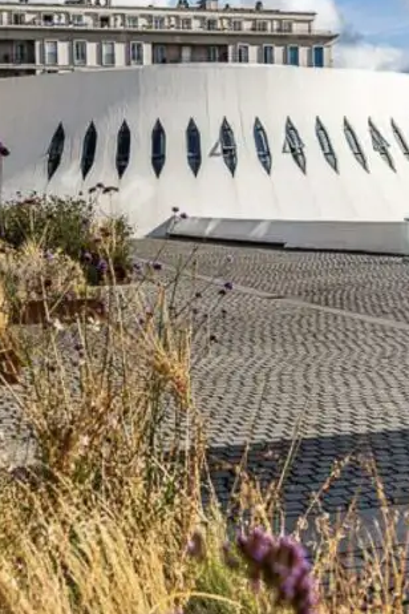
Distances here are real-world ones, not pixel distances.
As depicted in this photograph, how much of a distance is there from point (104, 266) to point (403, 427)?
2397 mm

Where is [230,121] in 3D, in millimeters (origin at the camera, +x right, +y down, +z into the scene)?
(1008, -7173, 35383)

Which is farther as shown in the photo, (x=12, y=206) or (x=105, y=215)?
(x=105, y=215)

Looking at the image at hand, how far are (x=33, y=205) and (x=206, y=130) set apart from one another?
1835 centimetres

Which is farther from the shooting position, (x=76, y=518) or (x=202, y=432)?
(x=202, y=432)

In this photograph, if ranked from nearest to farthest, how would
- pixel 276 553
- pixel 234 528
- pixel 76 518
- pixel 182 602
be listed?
pixel 276 553
pixel 182 602
pixel 76 518
pixel 234 528

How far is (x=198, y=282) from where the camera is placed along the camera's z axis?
15.3m

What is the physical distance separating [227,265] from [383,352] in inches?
353

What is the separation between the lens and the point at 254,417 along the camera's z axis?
21.2 feet

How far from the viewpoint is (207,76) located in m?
35.5

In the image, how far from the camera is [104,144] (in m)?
35.7

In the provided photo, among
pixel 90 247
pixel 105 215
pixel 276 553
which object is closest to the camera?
pixel 276 553

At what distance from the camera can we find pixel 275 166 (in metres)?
35.5

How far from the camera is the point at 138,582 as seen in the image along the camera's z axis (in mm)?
2593

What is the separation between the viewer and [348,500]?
4.71m

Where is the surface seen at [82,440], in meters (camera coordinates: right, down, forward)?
(-0.49, 0.53, 3.77)

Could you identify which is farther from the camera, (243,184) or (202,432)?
(243,184)

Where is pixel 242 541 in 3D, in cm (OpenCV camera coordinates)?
(5, 34, 142)

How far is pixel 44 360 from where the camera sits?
4.67 m

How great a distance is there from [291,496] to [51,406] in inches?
51.6

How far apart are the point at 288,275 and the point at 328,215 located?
1819 centimetres

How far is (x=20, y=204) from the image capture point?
744 inches

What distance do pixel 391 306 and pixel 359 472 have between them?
299 inches
